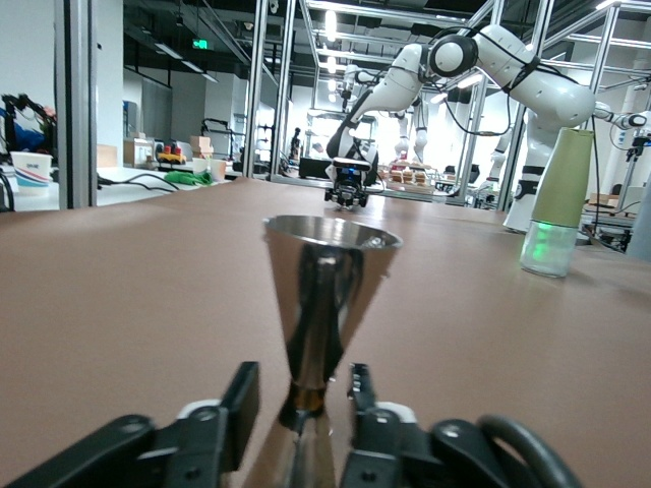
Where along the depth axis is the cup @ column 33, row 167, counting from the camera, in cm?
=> approx. 84.8cm
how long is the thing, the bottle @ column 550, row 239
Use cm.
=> approx. 23.0cm
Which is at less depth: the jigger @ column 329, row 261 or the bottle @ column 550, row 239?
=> the jigger
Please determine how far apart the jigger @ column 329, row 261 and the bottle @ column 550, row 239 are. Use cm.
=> approx. 62.2cm
